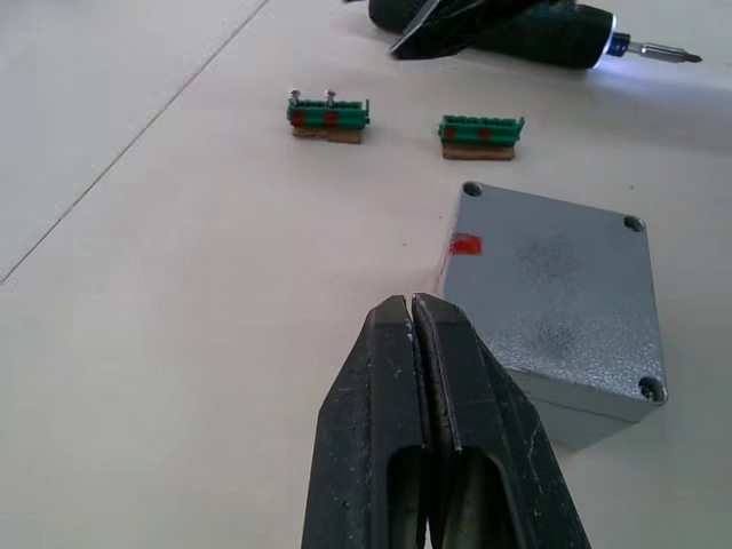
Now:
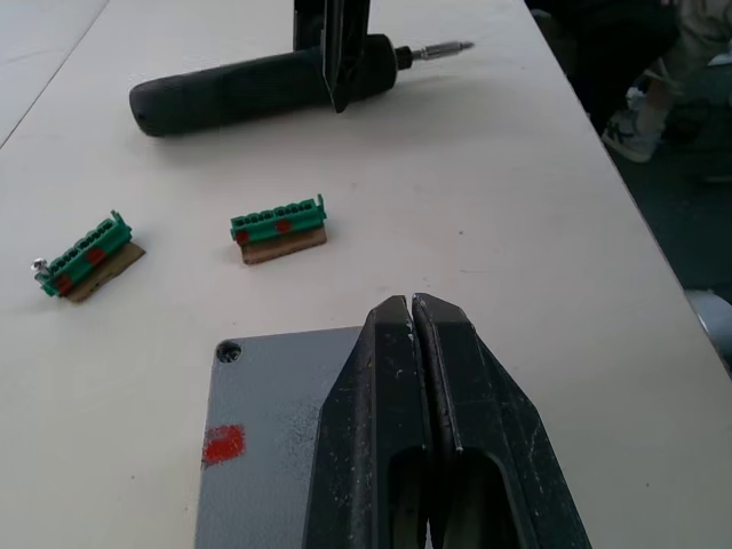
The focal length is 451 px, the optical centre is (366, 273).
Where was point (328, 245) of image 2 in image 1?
[513, 163]
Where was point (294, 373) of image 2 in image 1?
[522, 217]
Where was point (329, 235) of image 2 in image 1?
[517, 155]
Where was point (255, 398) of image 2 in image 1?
[491, 225]
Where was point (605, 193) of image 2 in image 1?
out of view
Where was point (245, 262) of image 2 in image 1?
[443, 155]
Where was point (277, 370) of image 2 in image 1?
[509, 212]
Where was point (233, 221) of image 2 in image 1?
[445, 117]
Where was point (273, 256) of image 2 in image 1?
[466, 158]
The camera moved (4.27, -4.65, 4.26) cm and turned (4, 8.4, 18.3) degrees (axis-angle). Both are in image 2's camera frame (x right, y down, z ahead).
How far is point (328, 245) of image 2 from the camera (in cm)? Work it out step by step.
Same point in image 1: (513, 163)
Lens distortion: small
Corrected for the turn = (513, 163) rotated by (-4, -8.4, -18.3) degrees = (407, 170)
Shift in x = 407 - 328 = 79 px
Pixels from centre = 407 - 366 = 41 px
Depth = (focal length × move right - pixels from centre × move ahead) / shift = (451 × 4.27 - 41 × 4.26) / 79 = (1925.77 - 174.66) / 79 = 1751.11 / 79 = 22.2 cm
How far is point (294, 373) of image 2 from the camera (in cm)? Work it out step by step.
Same point in image 1: (522, 217)
Lens distortion: small
Corrected for the turn = (522, 217) rotated by (-4, -8.4, -18.3) degrees = (432, 216)
Shift in y = 216 - 373 = -157 px
Pixels from centre = 216 - 273 = -57 px
Depth = (focal length × move down - pixels from centre × move ahead) / shift = (451 × (-4.65) - (-57) × 4.26) / (-157) = (-2097.15 - (-242.82)) / (-157) = -1854.33 / (-157) = 11.8 cm
